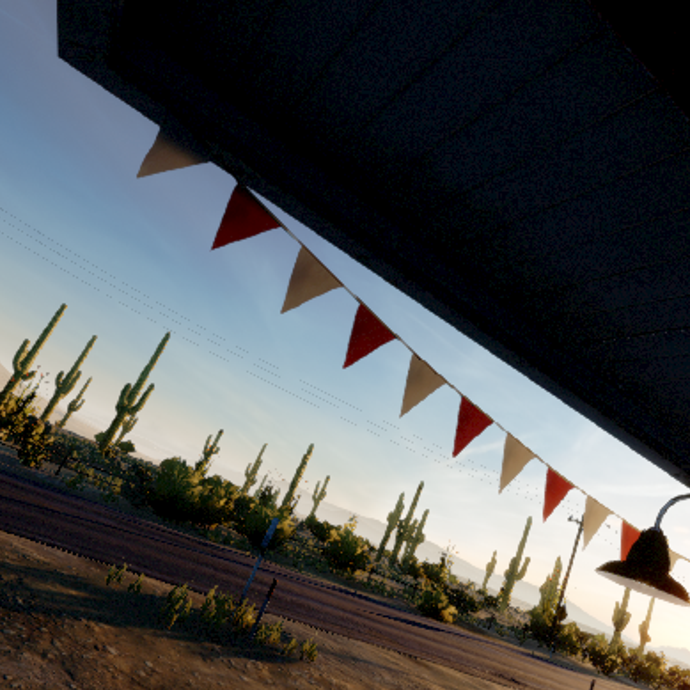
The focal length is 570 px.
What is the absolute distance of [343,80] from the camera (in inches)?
113

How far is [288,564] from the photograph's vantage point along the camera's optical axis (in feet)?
74.8

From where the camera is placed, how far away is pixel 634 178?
2.55 m

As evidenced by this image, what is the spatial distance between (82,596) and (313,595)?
917cm

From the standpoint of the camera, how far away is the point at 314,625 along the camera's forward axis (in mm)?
11912

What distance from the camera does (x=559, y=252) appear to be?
332cm

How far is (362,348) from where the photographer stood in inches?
142

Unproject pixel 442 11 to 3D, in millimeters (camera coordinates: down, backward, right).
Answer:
(-1336, -2264, 404)

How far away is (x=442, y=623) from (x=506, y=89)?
24332mm

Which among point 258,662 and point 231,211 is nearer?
point 231,211

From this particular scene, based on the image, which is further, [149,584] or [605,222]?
[149,584]

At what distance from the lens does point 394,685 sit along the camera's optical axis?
9.83 m

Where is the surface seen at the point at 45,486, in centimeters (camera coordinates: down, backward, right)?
(408, -1738, -843)

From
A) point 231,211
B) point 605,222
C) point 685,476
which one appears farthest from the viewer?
point 685,476

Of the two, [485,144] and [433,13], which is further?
[485,144]

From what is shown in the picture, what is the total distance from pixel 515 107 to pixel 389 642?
13.4m

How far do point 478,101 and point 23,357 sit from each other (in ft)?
179

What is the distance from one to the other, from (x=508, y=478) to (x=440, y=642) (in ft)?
49.4

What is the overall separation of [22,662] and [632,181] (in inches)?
257

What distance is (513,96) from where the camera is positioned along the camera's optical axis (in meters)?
2.46

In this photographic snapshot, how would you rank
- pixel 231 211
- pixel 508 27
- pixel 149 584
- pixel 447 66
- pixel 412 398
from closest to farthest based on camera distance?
pixel 508 27 → pixel 447 66 → pixel 231 211 → pixel 412 398 → pixel 149 584

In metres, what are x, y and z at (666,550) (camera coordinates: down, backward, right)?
(1.11, -2.86, 1.75)

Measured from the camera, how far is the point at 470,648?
1815cm
